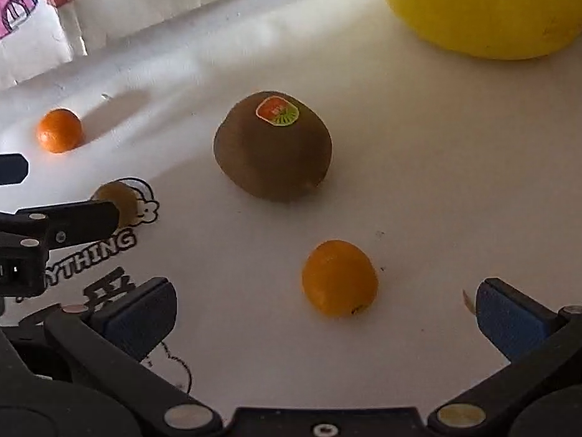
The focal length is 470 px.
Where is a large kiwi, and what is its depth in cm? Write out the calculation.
Position in the image: (270, 144)
Edge pixels: (226, 115), (323, 179)
Size in pixels = √((323 - 226)² + (179 - 115)²) = 116 px
Physical size ≈ 6.2 cm
Distance from the camera = focal length × physical size / size in pixels = 470 × 6.2 / 116 = 25.1 cm
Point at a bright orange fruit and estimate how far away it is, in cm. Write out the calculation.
Position in the image: (339, 279)
Edge pixels: (319, 245), (357, 312)
Size in pixels = √((357 - 319)² + (312 - 245)²) = 77 px
Physical size ≈ 3.5 cm
Distance from the camera = focal length × physical size / size in pixels = 470 × 3.5 / 77 = 21.4 cm
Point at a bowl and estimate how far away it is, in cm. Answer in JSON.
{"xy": [470, 6], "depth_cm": 26.5}
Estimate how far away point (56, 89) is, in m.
0.328
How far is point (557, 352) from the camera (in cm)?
7.0
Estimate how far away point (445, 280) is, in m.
0.218
